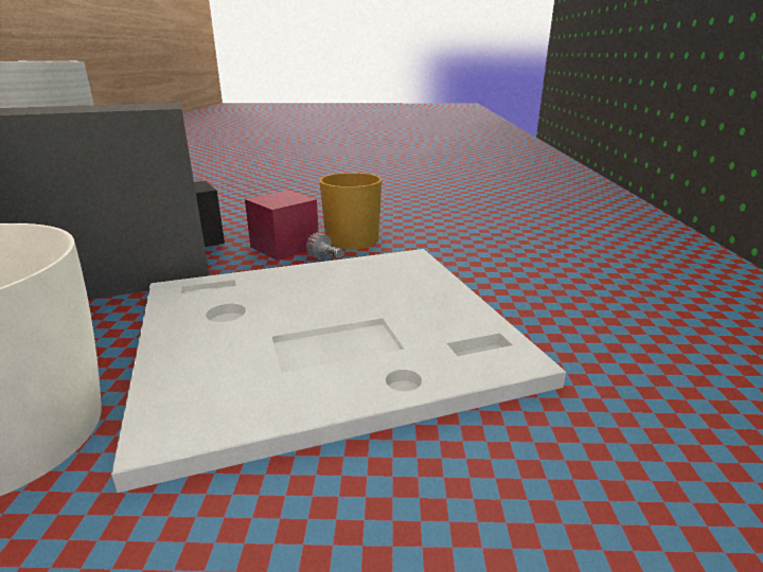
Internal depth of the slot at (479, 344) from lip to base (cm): 0.7
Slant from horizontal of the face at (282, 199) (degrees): 0
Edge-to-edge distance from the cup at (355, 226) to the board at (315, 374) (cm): 3.8
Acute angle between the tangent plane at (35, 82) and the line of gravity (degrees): 0
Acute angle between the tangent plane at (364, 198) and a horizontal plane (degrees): 87
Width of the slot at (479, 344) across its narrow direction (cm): 1.3
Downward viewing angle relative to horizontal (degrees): 25
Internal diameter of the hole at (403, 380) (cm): 1.6
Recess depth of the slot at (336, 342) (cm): 0.4
